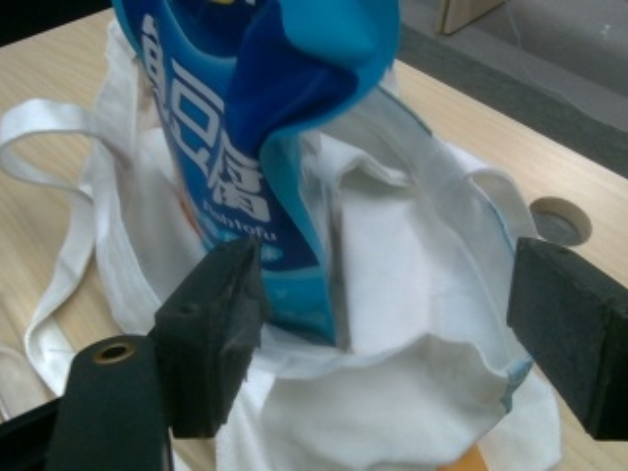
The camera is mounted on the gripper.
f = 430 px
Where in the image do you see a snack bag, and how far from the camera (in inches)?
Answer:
(254, 148), 5.7 inches
